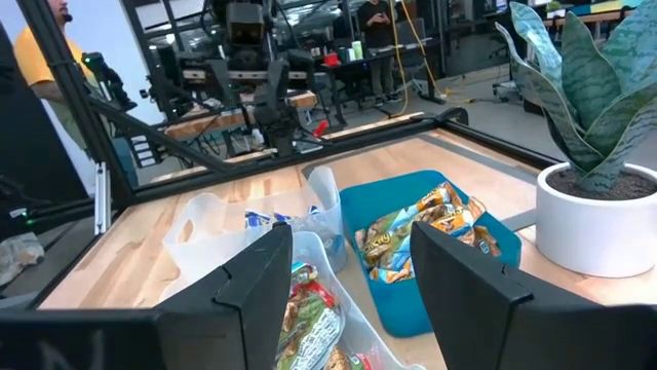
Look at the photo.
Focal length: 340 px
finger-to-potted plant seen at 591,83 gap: 273 mm
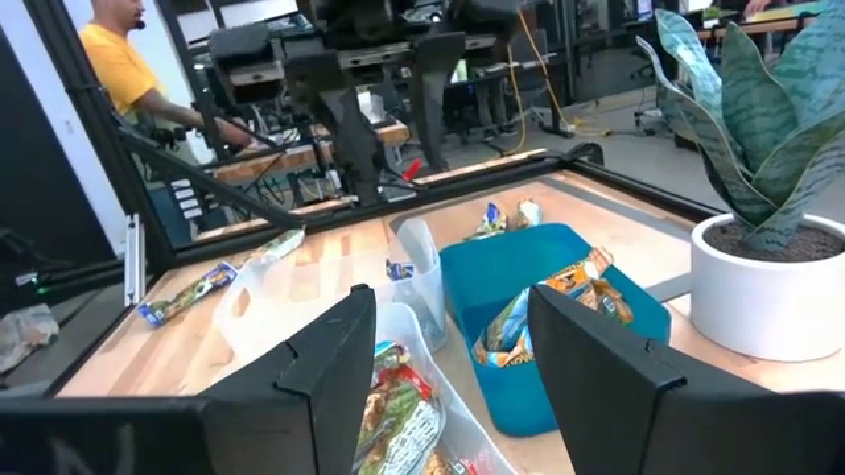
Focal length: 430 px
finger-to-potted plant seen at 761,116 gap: 273 mm
